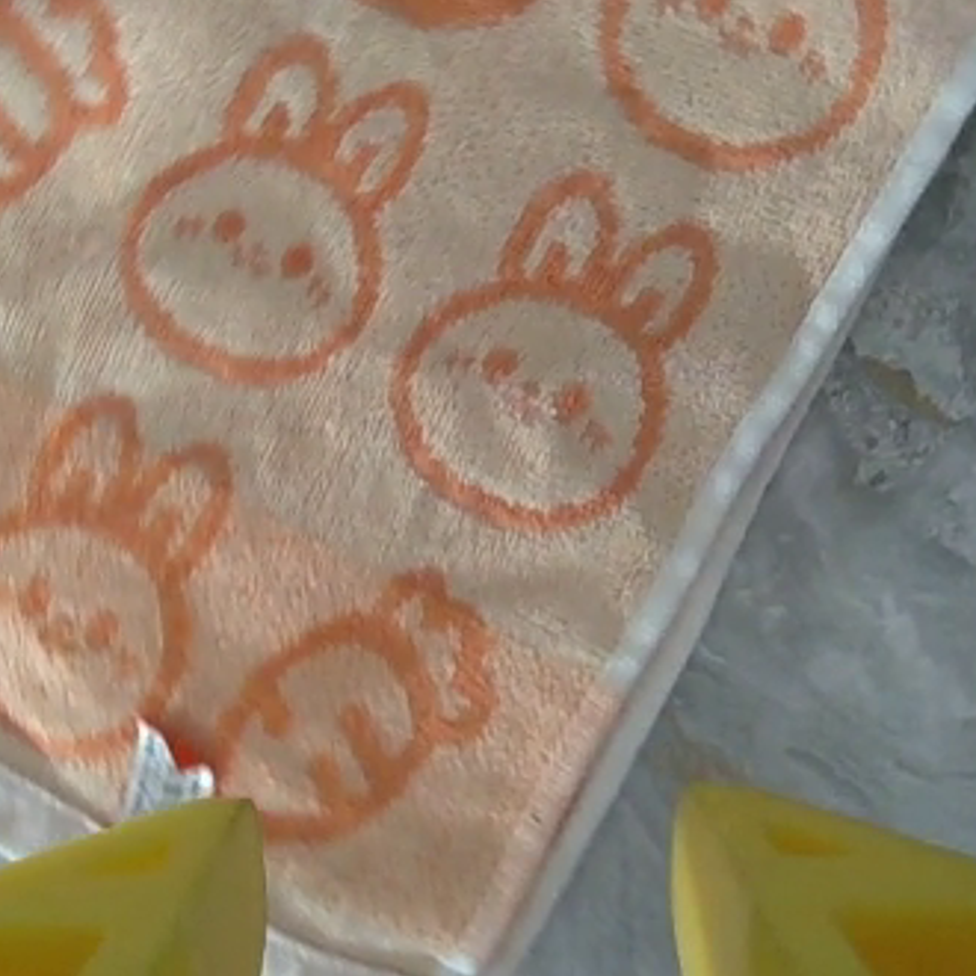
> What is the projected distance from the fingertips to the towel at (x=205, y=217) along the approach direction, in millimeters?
149 millimeters.
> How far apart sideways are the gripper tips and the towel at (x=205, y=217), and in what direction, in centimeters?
Left by 4.9 centimeters.
